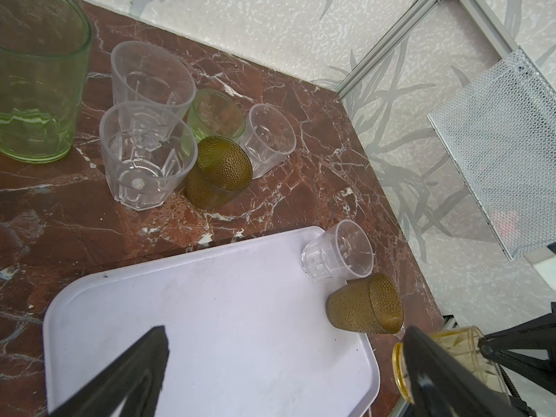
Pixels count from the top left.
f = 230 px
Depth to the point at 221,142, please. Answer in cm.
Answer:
30.2 centimeters.
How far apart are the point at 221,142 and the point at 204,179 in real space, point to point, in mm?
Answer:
62 millimeters.
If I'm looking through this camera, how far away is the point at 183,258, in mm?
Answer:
285 millimeters.
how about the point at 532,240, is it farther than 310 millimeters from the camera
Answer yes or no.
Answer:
Yes.
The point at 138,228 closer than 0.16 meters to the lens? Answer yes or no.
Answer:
No.
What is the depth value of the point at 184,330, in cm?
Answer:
26.2 centimeters.
